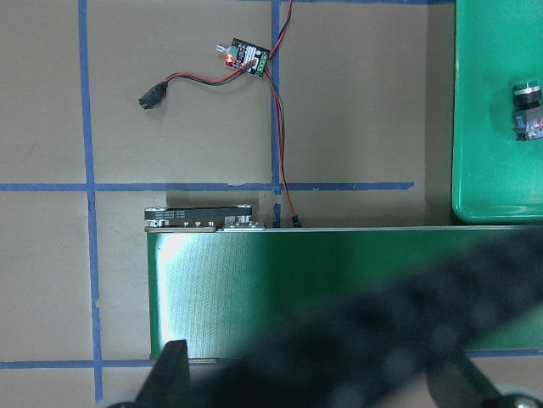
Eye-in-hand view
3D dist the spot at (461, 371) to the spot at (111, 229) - 479 mm
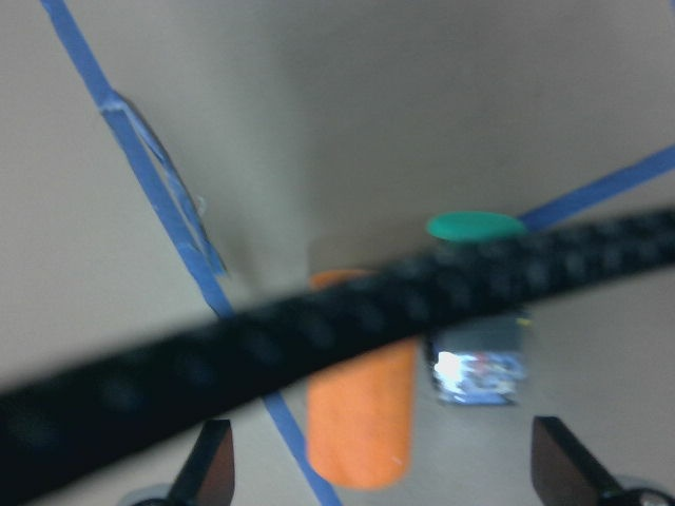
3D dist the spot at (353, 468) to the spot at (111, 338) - 131 mm
